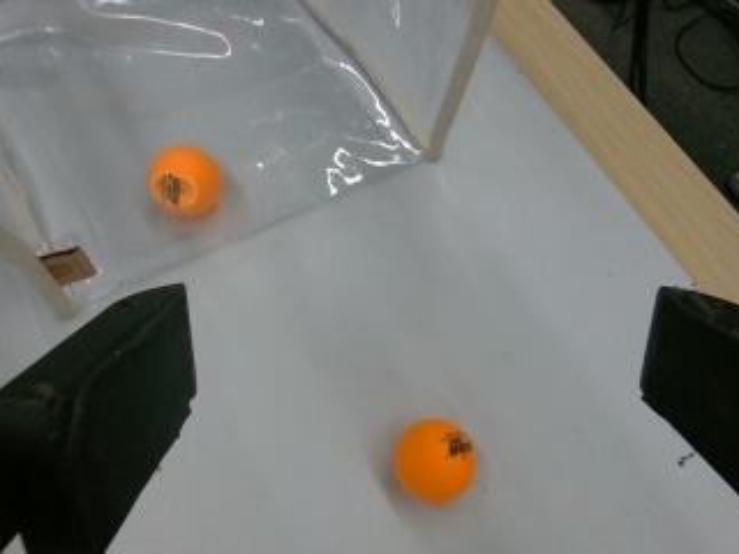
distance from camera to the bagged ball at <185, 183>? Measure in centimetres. About 27.5 cm
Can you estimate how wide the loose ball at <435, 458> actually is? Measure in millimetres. About 39 mm
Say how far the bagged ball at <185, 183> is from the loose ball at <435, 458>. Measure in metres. About 0.194 m
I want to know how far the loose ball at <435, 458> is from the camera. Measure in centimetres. About 23.4 cm
